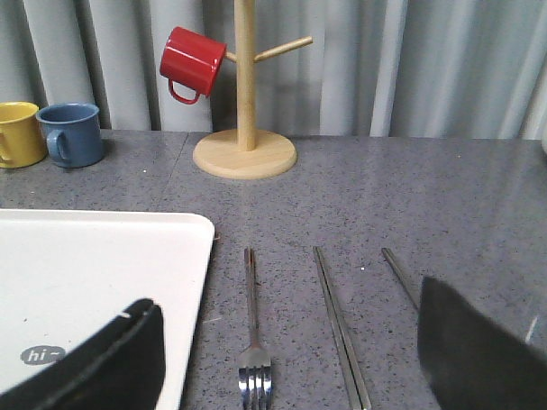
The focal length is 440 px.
- How should I move — left/right, up/down — so the gripper aims at the fork near column 255, row 374, in inches?
- The in-plane displacement between the gripper axis and the fork near column 255, row 374 amounts to 1.1 inches left and 6.4 inches down.
- The distance from the gripper fingertips to the tray near column 75, row 266 is what, in inches?
- The gap between the jaw tips and the tray near column 75, row 266 is about 14.7 inches.
- Along the line the hand is pointing, how far ahead of the fingertips does the fork near column 255, row 374 lie, in inches?
- Along the tool axis, the fork near column 255, row 374 sits beyond the tool tip by 6.7 inches.
